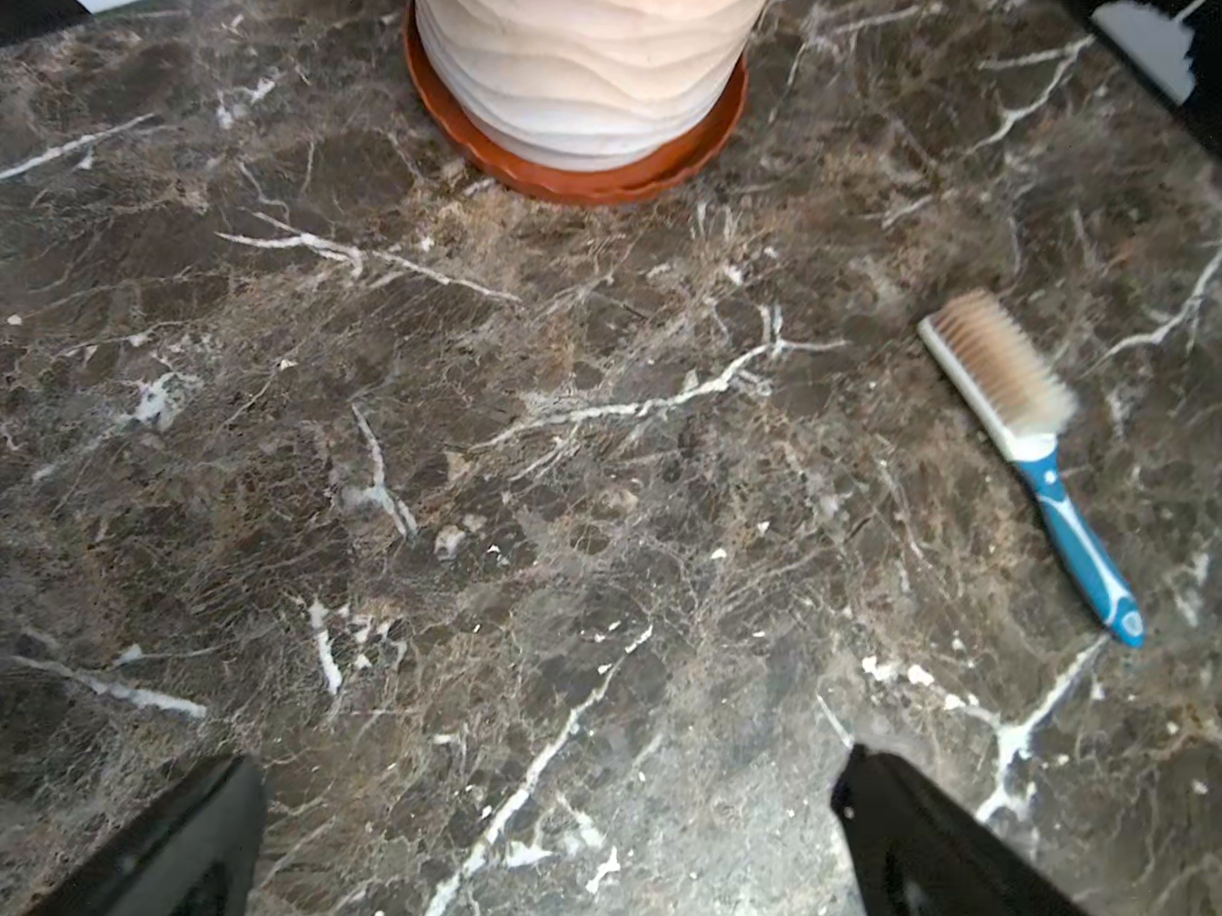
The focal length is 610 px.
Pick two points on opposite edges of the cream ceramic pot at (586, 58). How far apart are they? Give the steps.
Actual size ≈ 17.2 cm
Edge pixels: (421, 38), (745, 38)
Size in the image = 745 - 421 = 324 px
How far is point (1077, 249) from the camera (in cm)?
41.1
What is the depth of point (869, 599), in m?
0.316
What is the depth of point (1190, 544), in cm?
34.8
